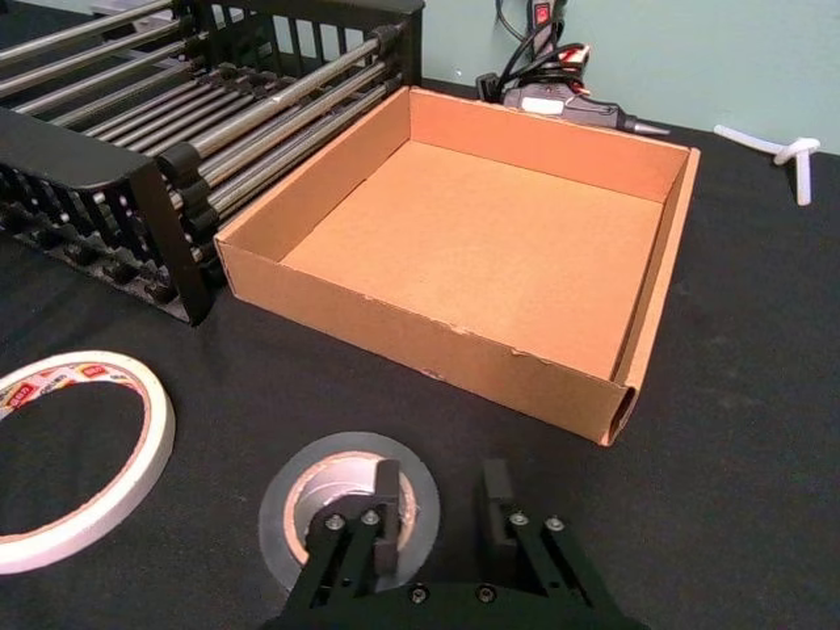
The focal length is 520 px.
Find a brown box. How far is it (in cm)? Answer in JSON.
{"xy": [435, 345], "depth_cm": 22.2}
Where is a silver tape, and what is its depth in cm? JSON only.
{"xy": [278, 516], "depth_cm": 18.3}
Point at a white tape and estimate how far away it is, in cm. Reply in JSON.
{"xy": [78, 452], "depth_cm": 21.2}
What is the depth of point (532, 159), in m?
0.360
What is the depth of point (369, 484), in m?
0.192
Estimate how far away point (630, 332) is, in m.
0.257
